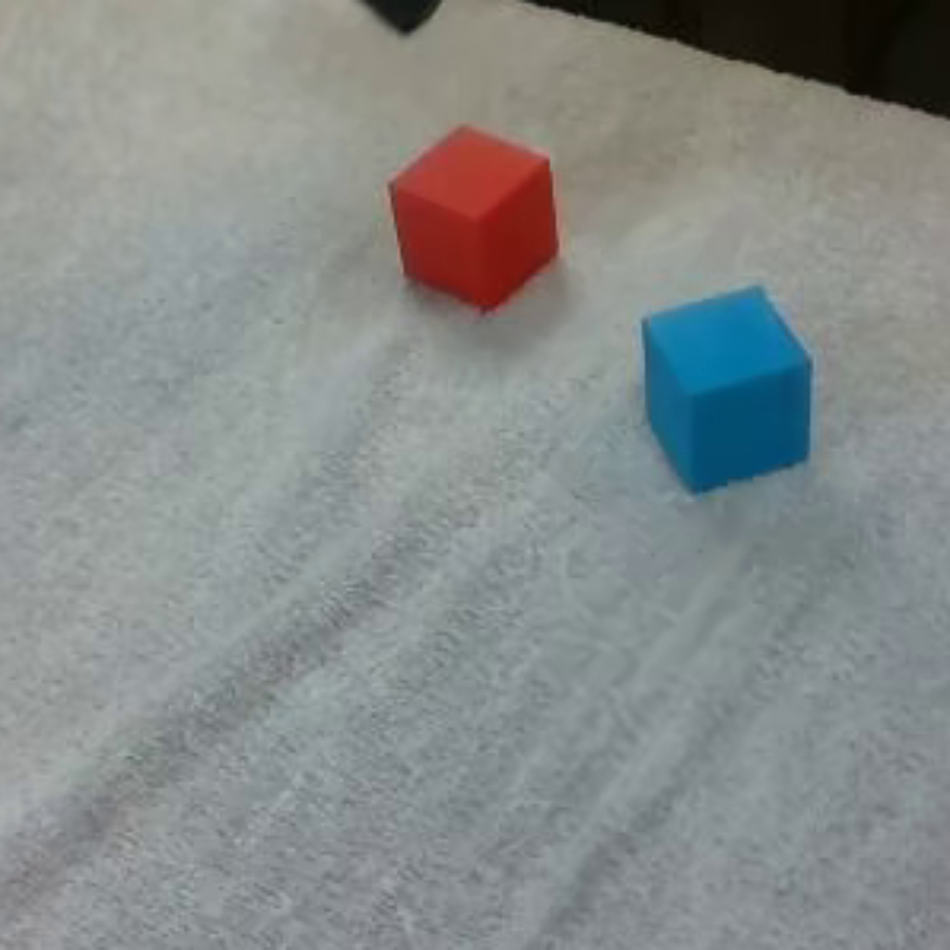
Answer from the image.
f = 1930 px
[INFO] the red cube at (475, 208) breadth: 6.0 centimeters
